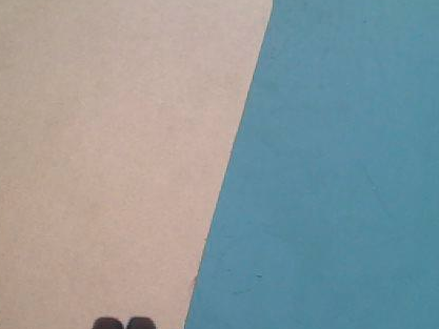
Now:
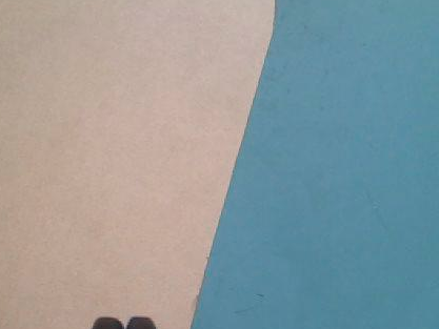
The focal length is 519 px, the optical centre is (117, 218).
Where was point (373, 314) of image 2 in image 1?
[372, 295]
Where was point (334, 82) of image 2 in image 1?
[334, 60]
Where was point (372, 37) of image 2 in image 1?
[372, 14]
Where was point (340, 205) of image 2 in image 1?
[340, 185]
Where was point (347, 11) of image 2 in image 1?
out of view
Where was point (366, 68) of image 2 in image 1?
[367, 46]
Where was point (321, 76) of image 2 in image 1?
[321, 54]
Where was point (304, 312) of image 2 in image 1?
[303, 294]
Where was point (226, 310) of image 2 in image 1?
[224, 292]
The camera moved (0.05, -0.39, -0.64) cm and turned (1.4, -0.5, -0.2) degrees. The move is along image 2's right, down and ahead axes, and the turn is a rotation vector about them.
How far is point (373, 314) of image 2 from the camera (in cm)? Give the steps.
Same point in image 1: (372, 295)
Lens distortion: small
Corrected for the turn = (372, 295) rotated by (-1.4, 0.5, 0.2) degrees = (378, 309)
Disparity in x = 378 − 373 = 5 px, too small to triangulate
Depth by eye ≈ 32.1 cm
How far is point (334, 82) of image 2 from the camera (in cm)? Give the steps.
Same point in image 1: (334, 60)
Lens distortion: small
Corrected for the turn = (334, 60) rotated by (-1.4, 0.5, 0.2) degrees = (338, 74)
Disparity in y = 74 − 82 = -8 px, too small to triangulate
Depth by eye ≈ 37.8 cm
